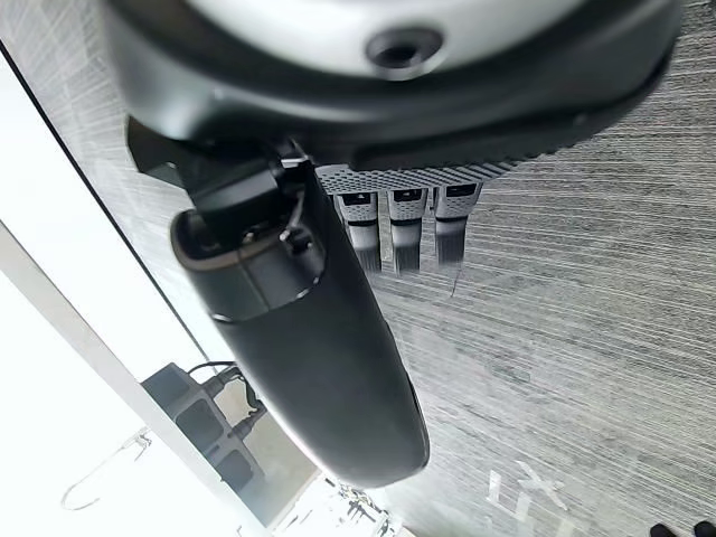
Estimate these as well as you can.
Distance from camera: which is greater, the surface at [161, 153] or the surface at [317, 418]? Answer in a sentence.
Between the surface at [161, 153] and the surface at [317, 418], the object deeper in the scene is the surface at [317, 418].

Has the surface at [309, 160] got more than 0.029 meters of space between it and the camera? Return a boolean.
True

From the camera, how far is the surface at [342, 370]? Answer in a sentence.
The surface at [342, 370] sits 0.072 meters from the camera.

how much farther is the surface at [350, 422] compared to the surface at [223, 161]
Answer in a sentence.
The surface at [350, 422] is more remote from the camera than the surface at [223, 161] by 0.021 meters.

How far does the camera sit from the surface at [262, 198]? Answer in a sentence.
The depth at the surface at [262, 198] is 0.059 meters.

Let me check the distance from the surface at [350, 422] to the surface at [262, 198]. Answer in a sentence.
The surface at [350, 422] and the surface at [262, 198] sit about 0.053 meters from each other.

